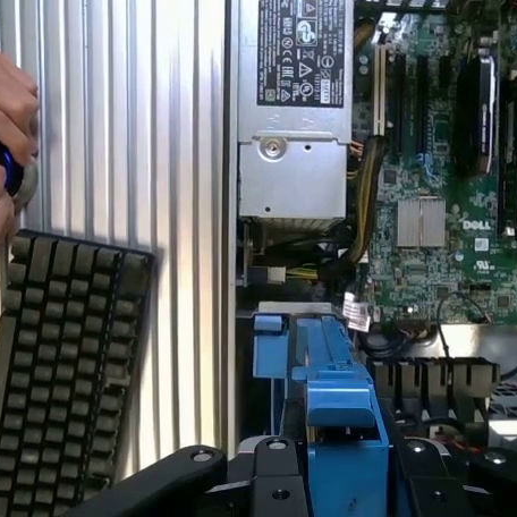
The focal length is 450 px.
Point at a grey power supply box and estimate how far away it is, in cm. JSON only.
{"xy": [296, 42], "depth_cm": 25.7}
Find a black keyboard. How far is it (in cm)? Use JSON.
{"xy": [71, 320], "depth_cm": 39.5}
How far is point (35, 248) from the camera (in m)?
0.391
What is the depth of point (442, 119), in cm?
41.2
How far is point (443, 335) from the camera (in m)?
0.432
